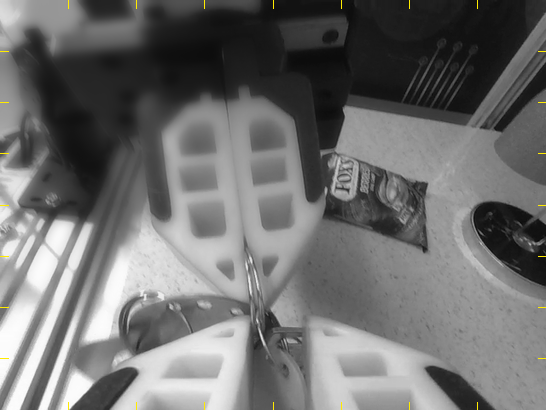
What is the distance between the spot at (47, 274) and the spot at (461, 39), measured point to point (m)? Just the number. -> 0.789
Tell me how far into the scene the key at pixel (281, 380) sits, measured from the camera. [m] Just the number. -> 0.097
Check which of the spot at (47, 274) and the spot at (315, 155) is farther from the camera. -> spot at (47, 274)
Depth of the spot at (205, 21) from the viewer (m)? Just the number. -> 0.111
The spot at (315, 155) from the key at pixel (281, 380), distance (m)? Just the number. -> 0.067
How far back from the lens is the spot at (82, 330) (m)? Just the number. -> 0.285
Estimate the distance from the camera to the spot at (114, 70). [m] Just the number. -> 0.107
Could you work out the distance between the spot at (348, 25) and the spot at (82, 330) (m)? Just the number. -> 0.306
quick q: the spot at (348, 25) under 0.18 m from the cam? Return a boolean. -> true
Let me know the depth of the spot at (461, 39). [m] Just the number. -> 0.659
